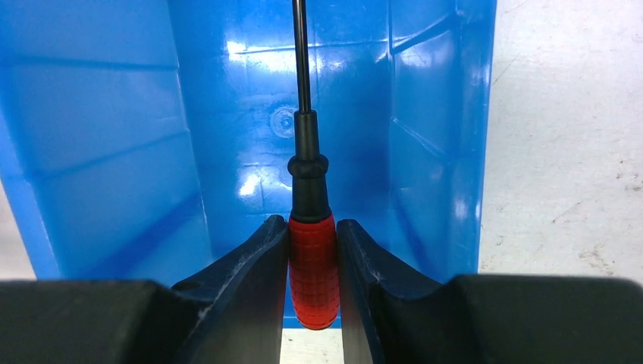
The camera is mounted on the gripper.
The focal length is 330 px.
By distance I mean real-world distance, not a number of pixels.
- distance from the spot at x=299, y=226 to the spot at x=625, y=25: 0.207m
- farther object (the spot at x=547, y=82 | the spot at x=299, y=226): the spot at x=547, y=82
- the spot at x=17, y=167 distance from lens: 0.106m
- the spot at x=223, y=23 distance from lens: 0.190m
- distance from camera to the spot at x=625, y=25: 0.176m
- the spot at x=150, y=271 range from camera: 0.170m
